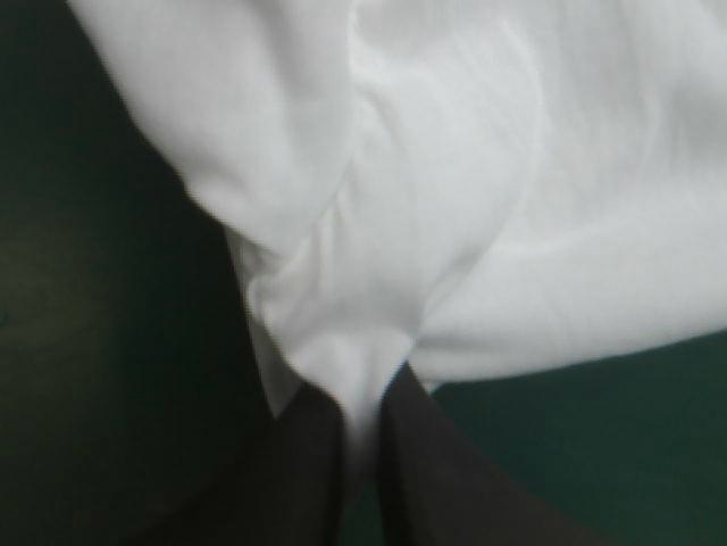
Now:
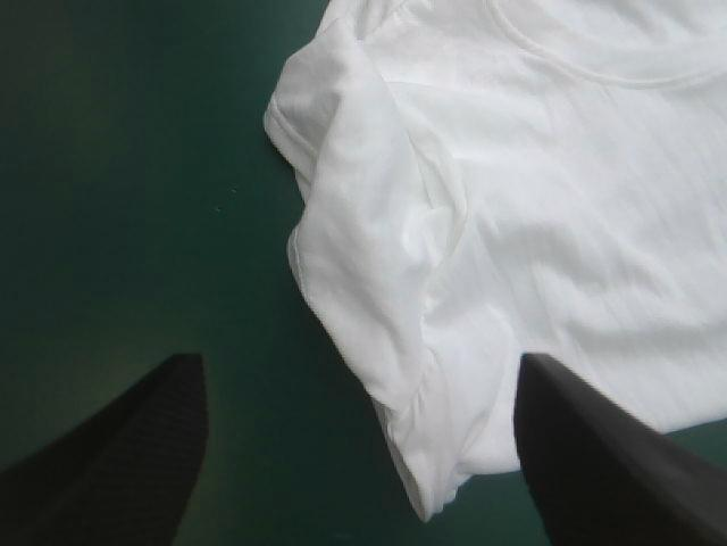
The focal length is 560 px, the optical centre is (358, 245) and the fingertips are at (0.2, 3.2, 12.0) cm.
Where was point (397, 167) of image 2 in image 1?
out of view
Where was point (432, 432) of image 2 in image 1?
[364, 295]
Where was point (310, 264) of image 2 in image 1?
out of view
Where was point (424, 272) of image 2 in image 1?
out of view
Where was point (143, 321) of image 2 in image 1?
out of view
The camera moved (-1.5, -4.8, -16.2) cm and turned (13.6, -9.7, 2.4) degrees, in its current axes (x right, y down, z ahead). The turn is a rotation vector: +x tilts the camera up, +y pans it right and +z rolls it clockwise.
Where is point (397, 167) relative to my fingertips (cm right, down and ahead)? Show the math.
Same point in image 1: out of view, so can't triangulate
Depth ≈ 28.1 cm
Right of the camera = (x - centre x) · depth / focal length = (397 - 358) · 28.1 / 560 = 2.0 cm
Down from the camera = (y - centre y) · depth / focal length = (167 - 245) · 28.1 / 560 = -3.9 cm
Offset = (right, down, depth) - fingertips = (2.0, -3.9, 28.1) - (0.2, 3.2, 12.0) = (1.8, -7.1, 16.1) cm
Would closing now pinch that exact spot? no
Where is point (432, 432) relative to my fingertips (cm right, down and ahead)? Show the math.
Same point in image 1: (364, 295)
Lens distortion: small
Without the rotation = (364, 295) rotated by (-13.6, 9.7, -2.4) degrees = (468, 435)
Disparity in x = 468 - 432 = 36 px
Pixels from centre = 468 - 358 = 110 px
Depth = (focal length · move right - pixels from centre · move ahead) / disparity = (560 · (-1.5) - 110 · (-16.2)) / 36 = (-840 - (-1782)) / 36 = 942 / 36 = 26.2 cm
Right of the camera = (x - centre x) · depth / focal length = (432 - 358) · 26.2 / 560 = 3.5 cm
Down from the camera = (y - centre y) · depth / focal length = (432 - 245) · 26.2 / 560 = 8.7 cm
Offset = (right, down, depth) - fingertips = (3.5, 8.7, 26.2) - (0.2, 3.2, 12.0) = (3.3, 5.5, 14.2) cm
Would closing now pinch that exact spot? no
